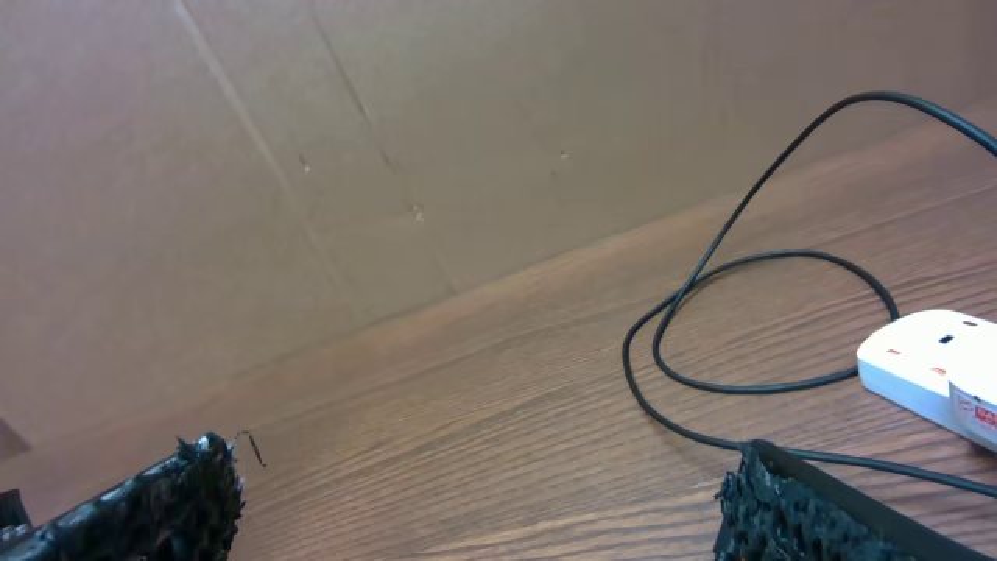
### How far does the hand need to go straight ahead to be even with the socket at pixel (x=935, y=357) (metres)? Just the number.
0.152

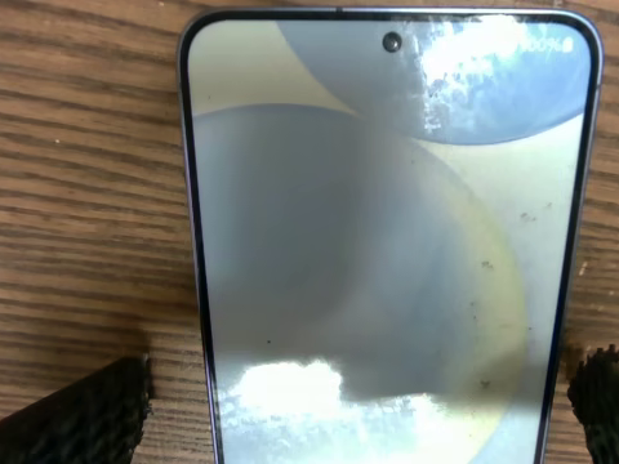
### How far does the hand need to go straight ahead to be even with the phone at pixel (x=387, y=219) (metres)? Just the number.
0.009

